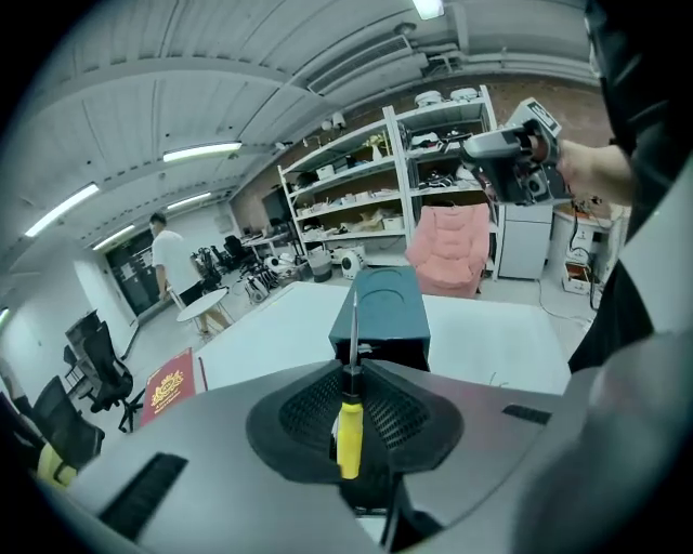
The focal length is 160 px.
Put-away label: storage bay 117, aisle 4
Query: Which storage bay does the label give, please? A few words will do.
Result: Storage bay 117
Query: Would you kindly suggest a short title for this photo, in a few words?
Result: Gripper at work in a busy workshop
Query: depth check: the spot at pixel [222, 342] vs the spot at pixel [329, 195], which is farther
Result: the spot at pixel [329, 195]
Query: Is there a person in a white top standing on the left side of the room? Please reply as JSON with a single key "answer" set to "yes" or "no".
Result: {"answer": "yes"}
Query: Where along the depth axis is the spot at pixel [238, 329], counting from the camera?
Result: around 45.1 cm
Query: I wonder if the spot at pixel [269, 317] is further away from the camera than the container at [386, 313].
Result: yep
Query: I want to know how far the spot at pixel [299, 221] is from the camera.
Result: around 295.3 cm
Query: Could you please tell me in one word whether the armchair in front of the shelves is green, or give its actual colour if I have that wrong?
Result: Pink
